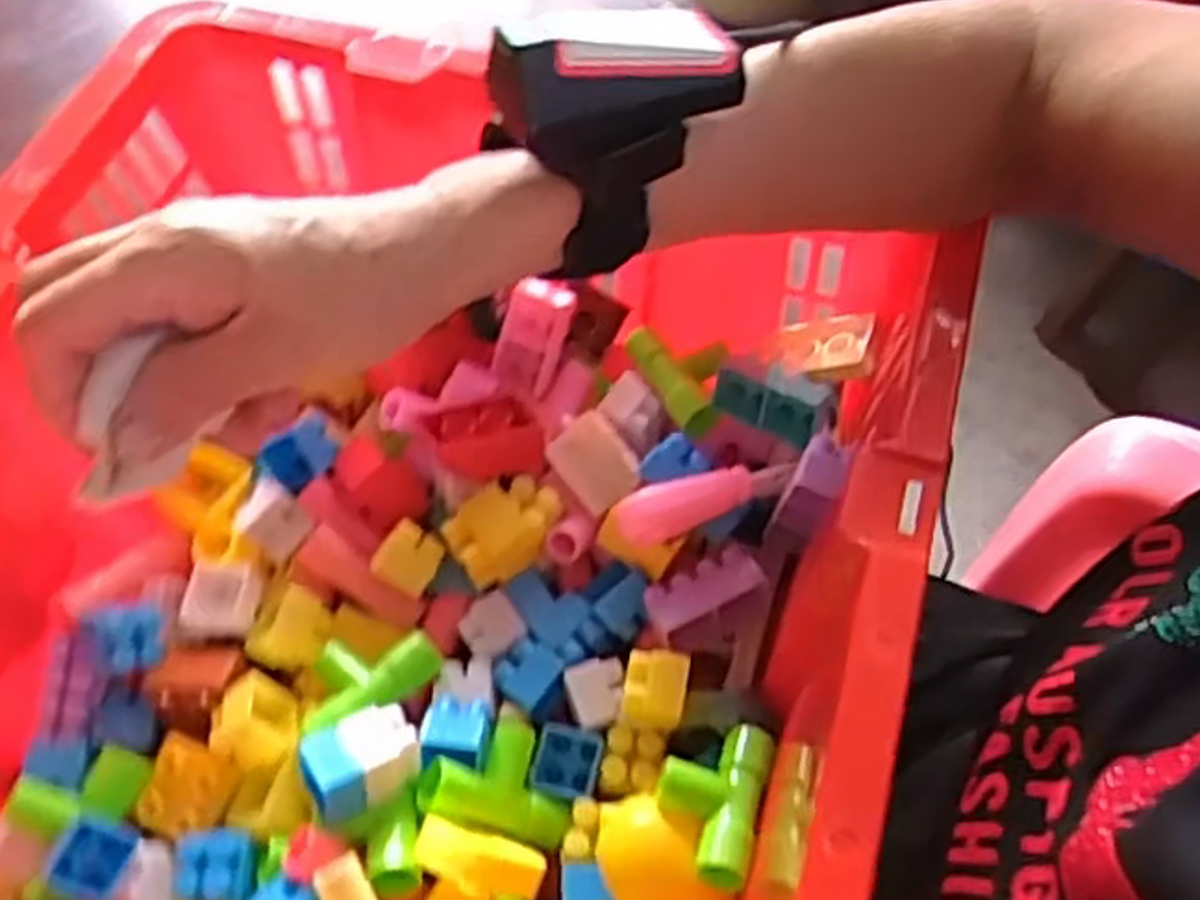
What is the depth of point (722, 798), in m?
0.417
